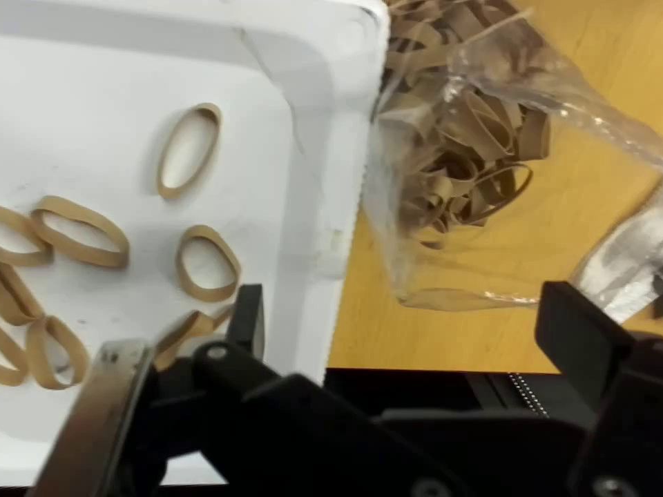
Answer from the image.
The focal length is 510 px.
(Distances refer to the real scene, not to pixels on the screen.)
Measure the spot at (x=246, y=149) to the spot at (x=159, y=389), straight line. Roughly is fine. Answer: about 0.18m
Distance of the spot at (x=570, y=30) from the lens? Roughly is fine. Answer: about 0.43m
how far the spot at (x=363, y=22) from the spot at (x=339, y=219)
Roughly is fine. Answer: about 0.11m
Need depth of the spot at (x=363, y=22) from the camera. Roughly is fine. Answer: about 0.25m
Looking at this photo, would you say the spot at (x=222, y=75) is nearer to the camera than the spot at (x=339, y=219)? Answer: yep
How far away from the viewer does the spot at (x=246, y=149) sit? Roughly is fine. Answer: about 0.27m
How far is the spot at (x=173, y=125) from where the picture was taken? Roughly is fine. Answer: about 0.26m
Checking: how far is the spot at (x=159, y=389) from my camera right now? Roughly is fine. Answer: about 0.11m
